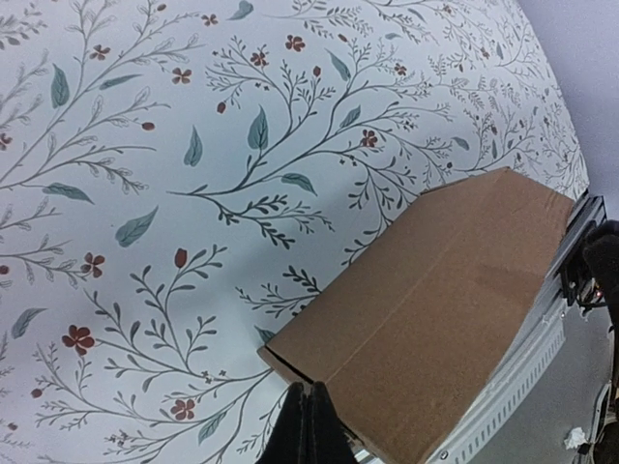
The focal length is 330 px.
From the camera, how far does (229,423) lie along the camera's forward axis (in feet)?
0.61

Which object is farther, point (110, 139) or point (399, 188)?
point (399, 188)

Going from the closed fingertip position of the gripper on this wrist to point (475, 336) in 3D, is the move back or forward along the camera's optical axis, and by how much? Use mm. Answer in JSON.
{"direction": "forward", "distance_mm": 24}

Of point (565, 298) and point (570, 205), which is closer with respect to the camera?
point (570, 205)

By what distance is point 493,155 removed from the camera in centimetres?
32.0

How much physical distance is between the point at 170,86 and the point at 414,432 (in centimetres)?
22.9

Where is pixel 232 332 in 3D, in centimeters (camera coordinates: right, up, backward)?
(-4.6, -6.5, -19.4)

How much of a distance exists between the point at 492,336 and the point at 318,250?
131 mm

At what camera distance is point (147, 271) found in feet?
0.58

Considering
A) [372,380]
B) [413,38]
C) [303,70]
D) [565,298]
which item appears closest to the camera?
[372,380]

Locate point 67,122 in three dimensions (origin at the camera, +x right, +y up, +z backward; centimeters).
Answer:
(-15.0, 6.6, -16.2)

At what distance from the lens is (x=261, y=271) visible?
20.6 centimetres

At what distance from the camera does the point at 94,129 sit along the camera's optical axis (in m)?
0.17

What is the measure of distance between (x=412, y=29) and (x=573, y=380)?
590 mm

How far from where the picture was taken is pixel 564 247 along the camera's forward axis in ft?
1.26

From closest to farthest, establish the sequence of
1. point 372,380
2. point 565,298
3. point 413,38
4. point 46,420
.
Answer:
point 372,380 < point 46,420 < point 413,38 < point 565,298

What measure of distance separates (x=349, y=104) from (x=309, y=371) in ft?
0.64

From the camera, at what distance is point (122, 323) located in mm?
168

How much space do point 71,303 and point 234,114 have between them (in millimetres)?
158

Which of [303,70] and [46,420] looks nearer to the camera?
[46,420]

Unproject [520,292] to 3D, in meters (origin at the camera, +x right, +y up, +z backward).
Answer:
(0.095, -0.029, -0.123)

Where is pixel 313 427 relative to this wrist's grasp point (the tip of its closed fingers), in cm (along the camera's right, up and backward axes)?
(0.1, 0.5, 2.4)

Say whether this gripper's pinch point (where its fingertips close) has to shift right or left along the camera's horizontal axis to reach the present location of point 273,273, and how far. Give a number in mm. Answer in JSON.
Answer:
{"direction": "left", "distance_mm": 21}

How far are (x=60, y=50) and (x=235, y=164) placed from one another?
154mm

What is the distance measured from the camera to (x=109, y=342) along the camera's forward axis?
16.3 cm

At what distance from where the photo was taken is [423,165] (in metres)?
0.27

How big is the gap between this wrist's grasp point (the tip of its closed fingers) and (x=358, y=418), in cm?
3.0
